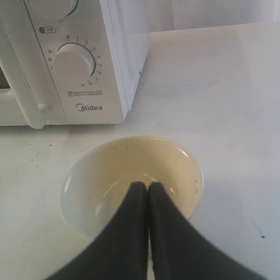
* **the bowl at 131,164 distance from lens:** 32 cm
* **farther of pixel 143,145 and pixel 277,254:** pixel 143,145
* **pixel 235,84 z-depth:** 46 cm
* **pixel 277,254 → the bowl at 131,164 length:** 16 cm
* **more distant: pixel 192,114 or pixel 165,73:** pixel 165,73
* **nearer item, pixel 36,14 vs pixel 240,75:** pixel 36,14
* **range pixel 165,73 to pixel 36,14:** 27 cm
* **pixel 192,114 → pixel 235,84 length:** 11 cm
